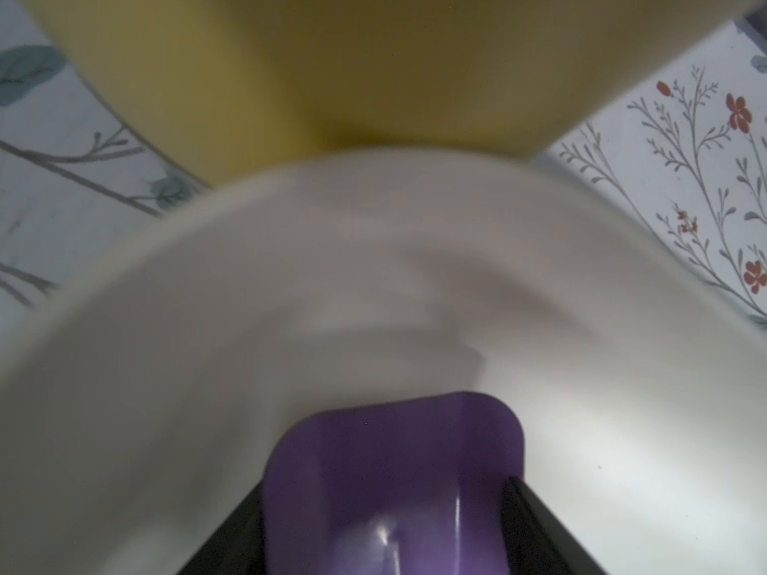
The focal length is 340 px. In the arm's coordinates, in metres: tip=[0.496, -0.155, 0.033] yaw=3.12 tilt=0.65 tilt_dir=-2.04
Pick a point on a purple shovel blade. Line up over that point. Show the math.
Purple shovel blade: at (385, 538)
Going straight down, the gripper lands at: (389, 492)
Offset right in the image ≈ -0.008 m
Offset up in the image ≈ 0.001 m
Image right, in the arm's axes = (cos(yaw), sin(yaw)) = (cos(3.12), sin(3.12)) = (-1.000, 0.022)
Image up, in the arm's axes = (-sin(yaw), cos(yaw)) = (-0.022, -1.000)
Move = offset right × image right + offset up × image up = -0.008 × (-1.000, 0.022) + 0.001 × (-0.022, -1.000) = (0.008, -0.001) m
Goal = tip + move = (0.496, -0.155) + (0.008, -0.001) = (0.504, -0.156) m
Length of the move = √(0.008² + (-0.001)²) = 0.008 m
Lined up already (within 0.02 m)? 0.008 < 0.02, so yes
